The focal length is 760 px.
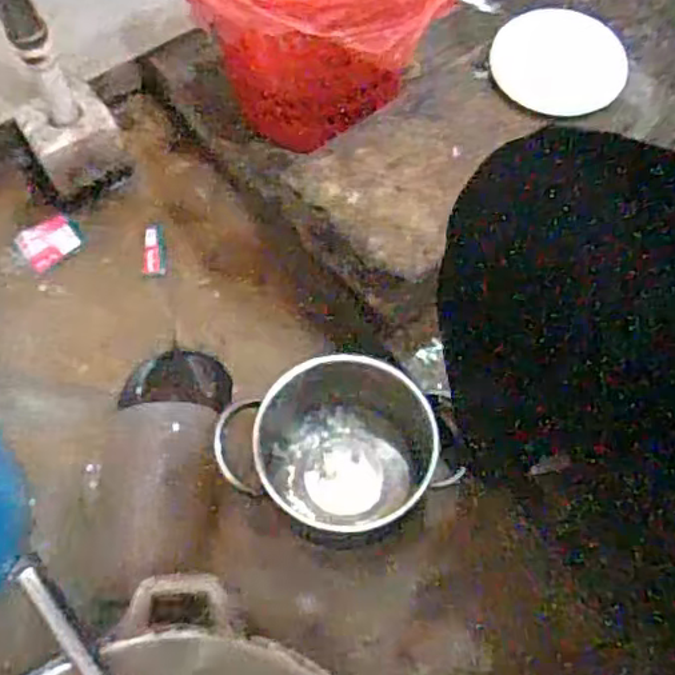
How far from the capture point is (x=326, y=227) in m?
0.738

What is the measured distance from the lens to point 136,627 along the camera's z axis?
634mm

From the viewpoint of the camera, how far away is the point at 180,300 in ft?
2.946

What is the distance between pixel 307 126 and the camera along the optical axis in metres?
0.869

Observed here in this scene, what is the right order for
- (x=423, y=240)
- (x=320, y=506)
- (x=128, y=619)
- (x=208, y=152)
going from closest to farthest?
1. (x=128, y=619)
2. (x=423, y=240)
3. (x=320, y=506)
4. (x=208, y=152)

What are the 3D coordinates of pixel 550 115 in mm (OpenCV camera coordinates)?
(226, -236, 789)

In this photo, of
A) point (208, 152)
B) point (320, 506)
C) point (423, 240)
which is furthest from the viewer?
point (208, 152)

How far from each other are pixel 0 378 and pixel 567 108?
2.261ft

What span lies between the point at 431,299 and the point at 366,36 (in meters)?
0.259

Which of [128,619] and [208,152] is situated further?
[208,152]

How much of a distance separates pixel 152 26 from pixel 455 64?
43.5cm

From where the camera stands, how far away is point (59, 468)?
0.795 m

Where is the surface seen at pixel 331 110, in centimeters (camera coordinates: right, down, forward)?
(-0.7, -26.2, 85.6)

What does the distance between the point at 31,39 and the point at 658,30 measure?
0.775m

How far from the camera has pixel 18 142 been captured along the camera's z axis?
0.926 m

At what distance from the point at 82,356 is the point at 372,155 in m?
0.398

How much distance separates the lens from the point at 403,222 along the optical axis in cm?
73.7

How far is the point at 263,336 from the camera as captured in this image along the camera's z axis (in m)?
0.877

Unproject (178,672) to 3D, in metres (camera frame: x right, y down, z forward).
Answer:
(-0.134, 0.280, 0.657)

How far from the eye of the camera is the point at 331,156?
782mm

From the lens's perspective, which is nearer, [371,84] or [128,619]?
[128,619]

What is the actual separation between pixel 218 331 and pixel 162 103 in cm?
33.4

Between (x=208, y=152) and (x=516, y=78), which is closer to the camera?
(x=516, y=78)
